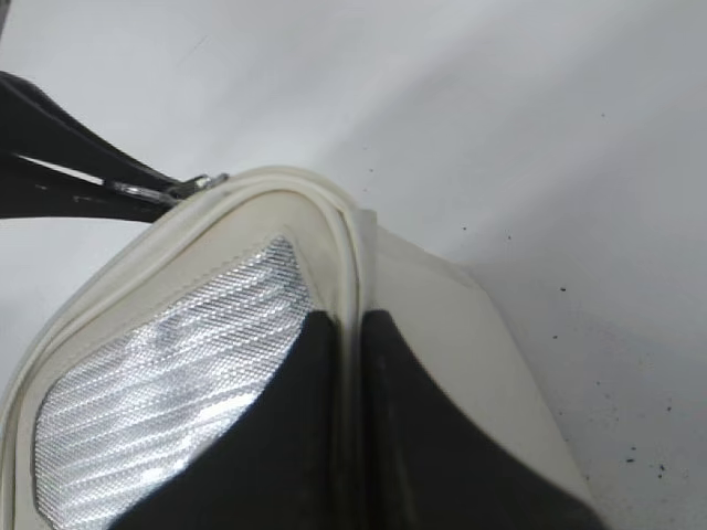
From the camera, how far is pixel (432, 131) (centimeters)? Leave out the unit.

27

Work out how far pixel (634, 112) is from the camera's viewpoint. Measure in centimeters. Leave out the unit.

22

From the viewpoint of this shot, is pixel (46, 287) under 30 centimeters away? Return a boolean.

False

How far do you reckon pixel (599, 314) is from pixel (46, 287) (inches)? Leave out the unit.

17

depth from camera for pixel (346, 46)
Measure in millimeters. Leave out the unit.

302

